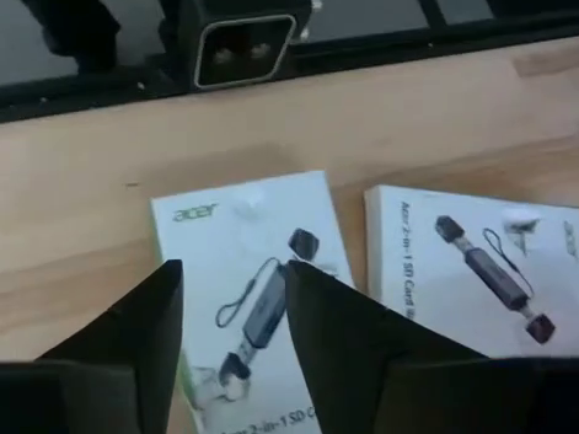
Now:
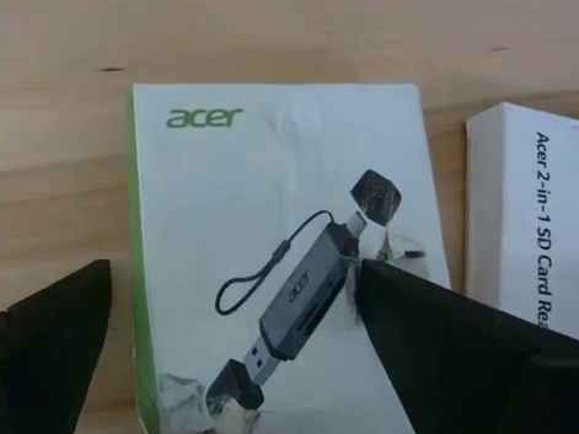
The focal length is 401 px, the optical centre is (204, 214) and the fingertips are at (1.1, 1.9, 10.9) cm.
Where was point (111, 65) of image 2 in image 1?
[131, 182]
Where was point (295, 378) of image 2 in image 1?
[269, 359]
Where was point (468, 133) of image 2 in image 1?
[366, 201]
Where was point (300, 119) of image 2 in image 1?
[253, 204]
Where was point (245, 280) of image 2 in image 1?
[231, 305]
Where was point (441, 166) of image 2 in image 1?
[346, 223]
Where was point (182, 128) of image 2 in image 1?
[183, 221]
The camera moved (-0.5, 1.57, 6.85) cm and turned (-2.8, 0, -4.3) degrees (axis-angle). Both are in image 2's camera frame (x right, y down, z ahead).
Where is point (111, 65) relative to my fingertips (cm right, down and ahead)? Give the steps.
Same point in image 1: (131, 182)
Lens distortion: small
With the camera's turn undone = (131, 182) rotated by (2.8, 0, 4.3) degrees = (134, 157)
Disparity in y = 157 − 65 = 92 px
Pixels from centre = 157 − 214 = -57 px
Depth = (focal length × move down − pixels from centre × move ahead) ÷ disparity = (401 × 1.57 − (-57) × 6.85) ÷ 92 = (629.57 − (-390.45)) ÷ 92 = 1020.02 ÷ 92 = 11.1 cm
Right of the camera = (x − centre x) × depth ÷ focal length = (111 − 204) × 11.1 ÷ 401 = -2.6 cm
Down from the camera = (y − centre y) × depth ÷ focal length = (65 − 214) × 11.1 ÷ 401 = -4.1 cm
From the fingertips = (right, down, depth) − fingertips = (-2.6, -4.1, 11.1) − (1.1, 1.9, 10.9) = (-3.7, -6.0, 0.2) cm
Would the fingertips close on that exact spot? no
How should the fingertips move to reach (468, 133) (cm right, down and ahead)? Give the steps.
Same point in image 1: (366, 201)
Lens distortion: small
With the camera's turn undone = (366, 201) rotated by (2.8, 0, 4.3) degrees = (368, 194)
Disparity in x = 368 − 468 = -100 px
Pixels from centre = 368 − 204 = 164 px
Depth = (focal length × move right − pixels from centre × move ahead) ÷ disparity = (401 × (-0.5) − 164 × 6.85) ÷ (-100) = (-200.5 − 1123.4) ÷ (-100) = -1323.9 ÷ (-100) = 13.2 cm
Right of the camera = (x − centre x) × depth ÷ focal length = (468 − 204) × 13.2 ÷ 401 = 8.7 cm
Down from the camera = (y − centre y) × depth ÷ focal length = (133 − 214) × 13.2 ÷ 401 = -2.7 cm
From the fingertips = (right, down, depth) − fingertips = (8.7, -2.7, 13.2) − (1.1, 1.9, 10.9) = (7.6, -4.6, 2.3) cm
Would the fingertips close on that exact spot? no
